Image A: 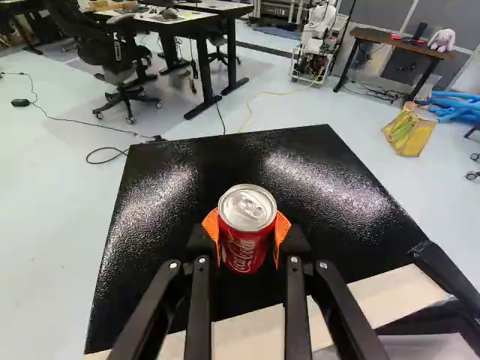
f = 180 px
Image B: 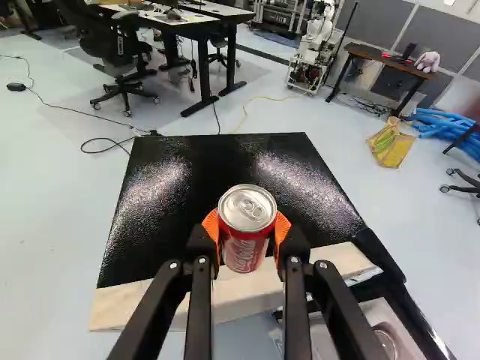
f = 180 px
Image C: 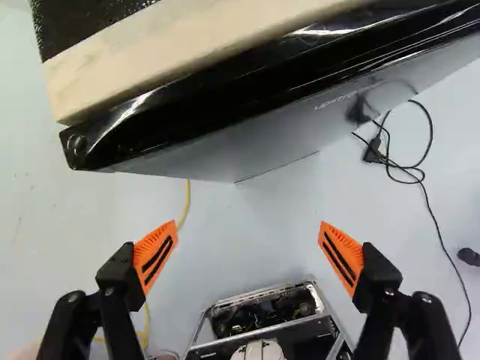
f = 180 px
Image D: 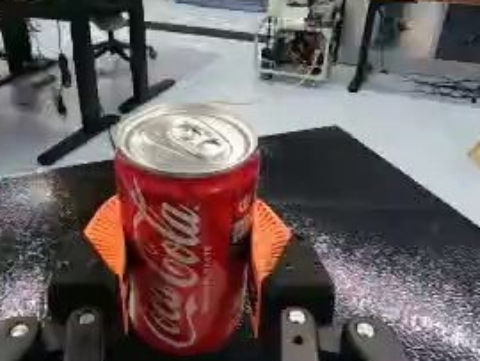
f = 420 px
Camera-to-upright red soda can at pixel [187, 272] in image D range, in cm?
17.3 cm

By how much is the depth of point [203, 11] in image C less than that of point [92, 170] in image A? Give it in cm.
123.8 cm

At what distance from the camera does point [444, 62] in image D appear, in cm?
322.2 cm

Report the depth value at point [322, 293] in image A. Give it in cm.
11.4 cm

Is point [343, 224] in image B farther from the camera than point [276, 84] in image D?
no

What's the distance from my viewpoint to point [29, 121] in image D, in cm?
232.4 cm

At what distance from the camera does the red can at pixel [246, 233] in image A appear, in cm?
15.6 cm

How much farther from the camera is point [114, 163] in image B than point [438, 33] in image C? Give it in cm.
126.5 cm

